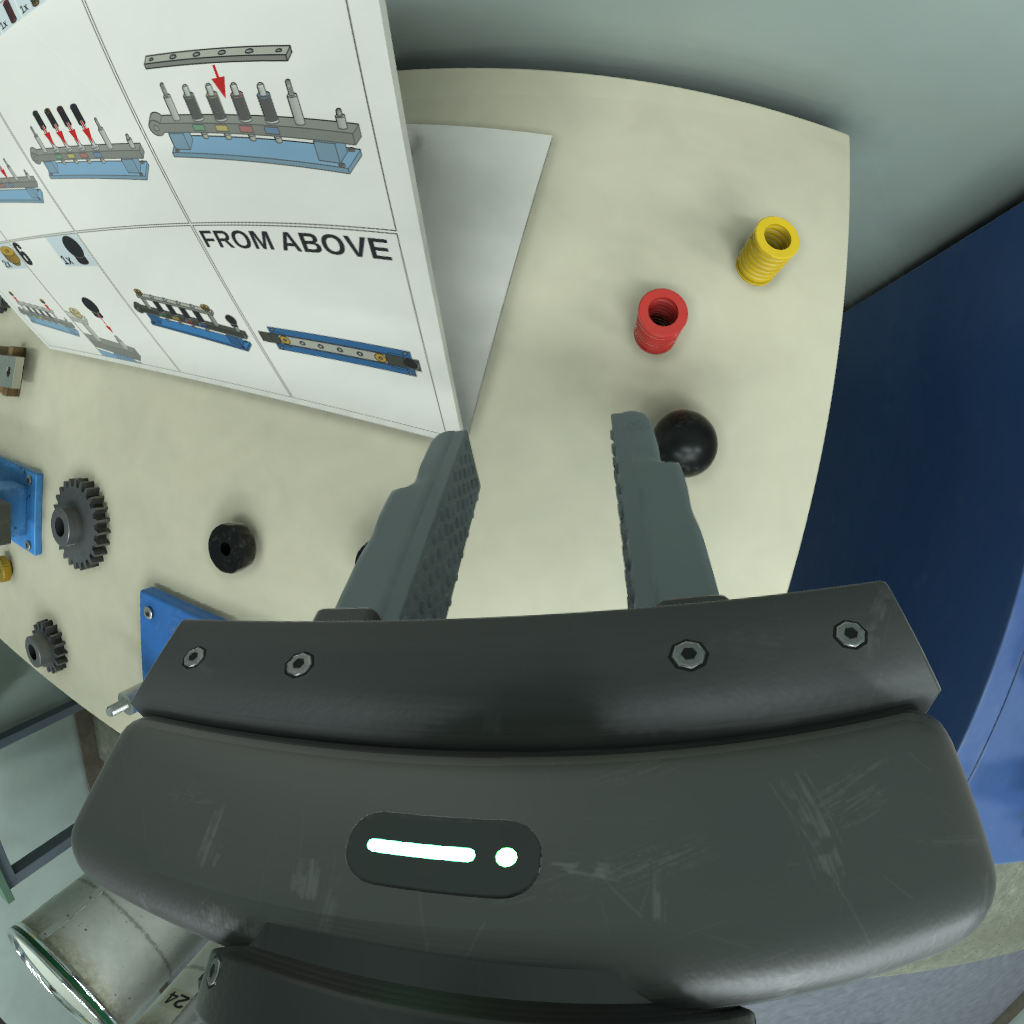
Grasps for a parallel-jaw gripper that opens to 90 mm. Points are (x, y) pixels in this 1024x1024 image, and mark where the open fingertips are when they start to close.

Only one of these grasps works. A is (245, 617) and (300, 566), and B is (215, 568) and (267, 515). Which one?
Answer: B

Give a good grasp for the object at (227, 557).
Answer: [[232, 504], [251, 584]]

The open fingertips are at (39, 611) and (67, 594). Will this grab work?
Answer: No

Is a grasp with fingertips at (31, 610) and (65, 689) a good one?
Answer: Yes

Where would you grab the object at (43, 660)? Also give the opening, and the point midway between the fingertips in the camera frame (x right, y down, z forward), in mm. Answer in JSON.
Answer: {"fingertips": [[36, 614], [65, 678]], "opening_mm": 72, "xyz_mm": [-456, 133, 373]}

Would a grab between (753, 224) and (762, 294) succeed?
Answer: Yes

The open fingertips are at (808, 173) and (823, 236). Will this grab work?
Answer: No

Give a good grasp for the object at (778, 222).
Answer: [[727, 233], [794, 285]]

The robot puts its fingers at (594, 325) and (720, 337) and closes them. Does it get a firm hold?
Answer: Yes

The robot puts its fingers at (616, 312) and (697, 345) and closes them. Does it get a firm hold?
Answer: Yes

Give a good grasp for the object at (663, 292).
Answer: [[615, 312], [697, 345]]

